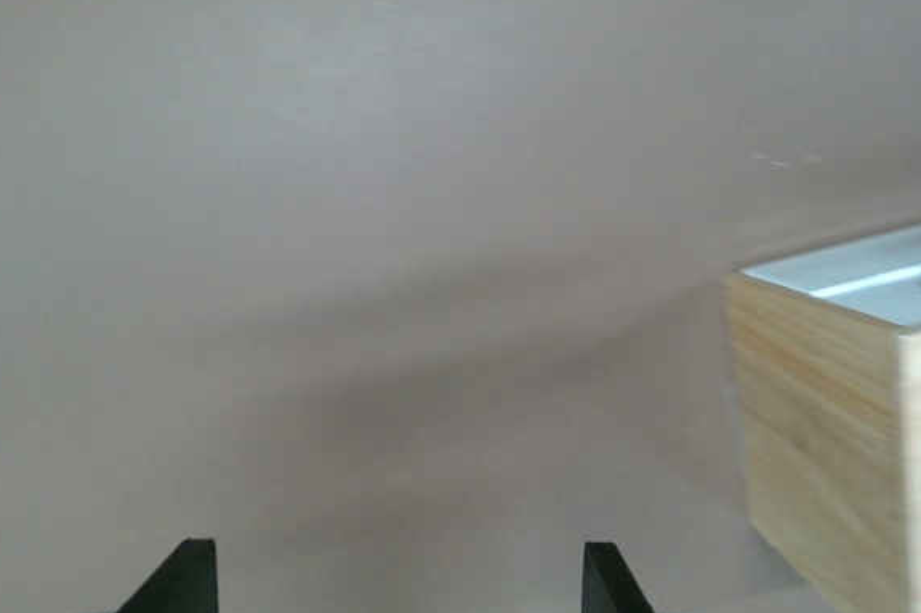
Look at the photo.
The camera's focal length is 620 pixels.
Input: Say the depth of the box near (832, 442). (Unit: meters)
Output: 0.437
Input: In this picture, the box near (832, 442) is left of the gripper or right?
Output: right
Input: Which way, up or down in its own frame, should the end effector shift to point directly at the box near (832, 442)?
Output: down
